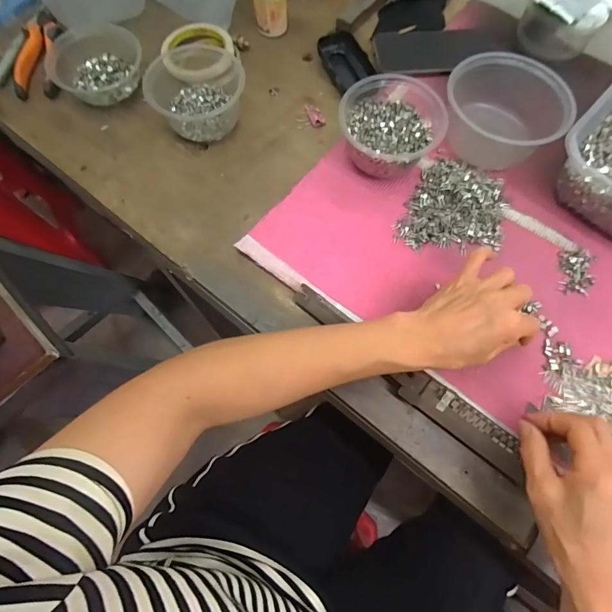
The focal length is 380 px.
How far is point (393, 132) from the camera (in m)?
0.414
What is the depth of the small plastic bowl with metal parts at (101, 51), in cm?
49.9
